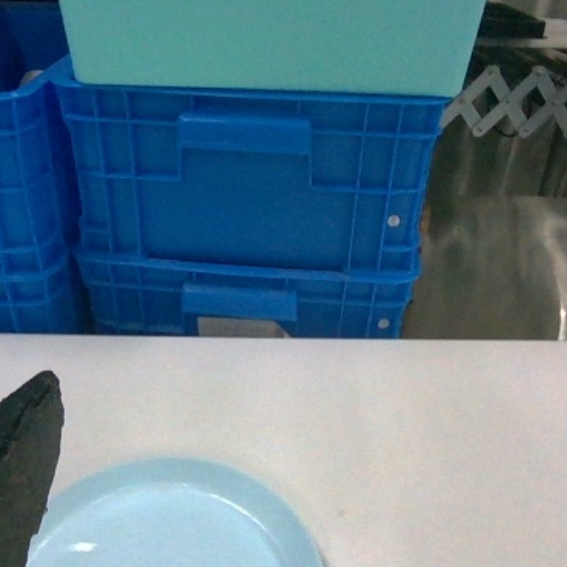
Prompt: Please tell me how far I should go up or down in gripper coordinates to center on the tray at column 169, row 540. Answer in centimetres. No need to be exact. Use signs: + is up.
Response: -26

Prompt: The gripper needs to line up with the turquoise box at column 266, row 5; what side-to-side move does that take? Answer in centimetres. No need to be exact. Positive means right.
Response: -1

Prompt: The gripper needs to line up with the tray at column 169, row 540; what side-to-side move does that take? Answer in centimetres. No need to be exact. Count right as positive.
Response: -6

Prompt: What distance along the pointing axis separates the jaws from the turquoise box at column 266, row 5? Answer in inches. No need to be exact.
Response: 16

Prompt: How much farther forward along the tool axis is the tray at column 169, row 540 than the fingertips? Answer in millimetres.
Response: 154

